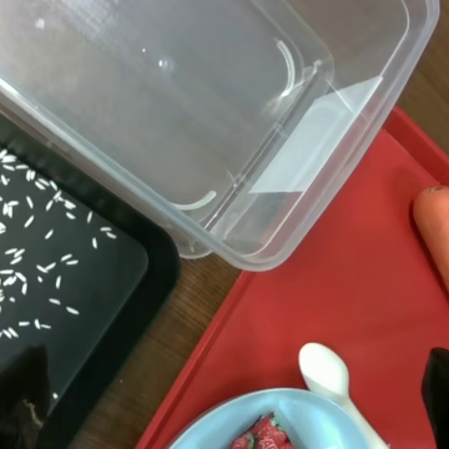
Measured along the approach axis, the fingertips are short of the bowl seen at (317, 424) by 0.13 metres.
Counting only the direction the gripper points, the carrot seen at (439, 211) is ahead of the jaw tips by 0.21 metres.
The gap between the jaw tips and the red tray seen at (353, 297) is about 0.24 metres.
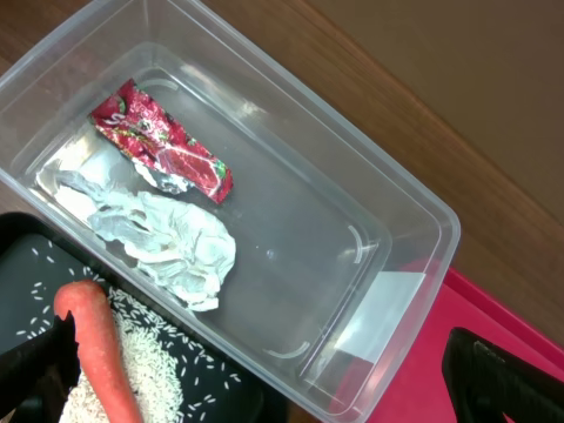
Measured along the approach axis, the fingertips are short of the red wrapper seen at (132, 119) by 0.28 metres.
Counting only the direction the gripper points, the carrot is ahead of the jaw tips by 0.15 metres.
